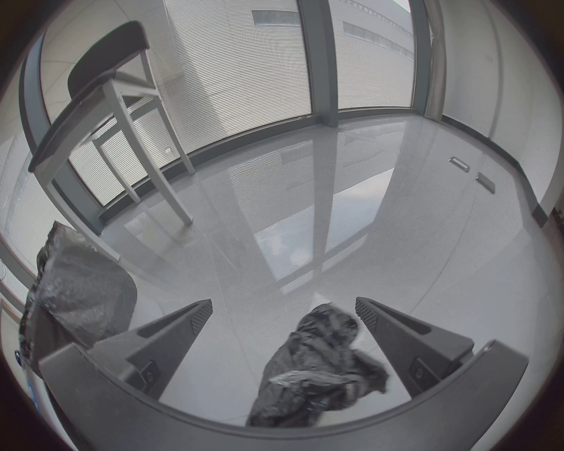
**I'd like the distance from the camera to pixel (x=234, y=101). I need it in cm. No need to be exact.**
63 centimeters.

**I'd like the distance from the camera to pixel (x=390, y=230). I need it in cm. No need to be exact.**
30 centimeters.

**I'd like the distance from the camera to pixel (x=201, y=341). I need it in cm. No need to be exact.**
20 centimeters.

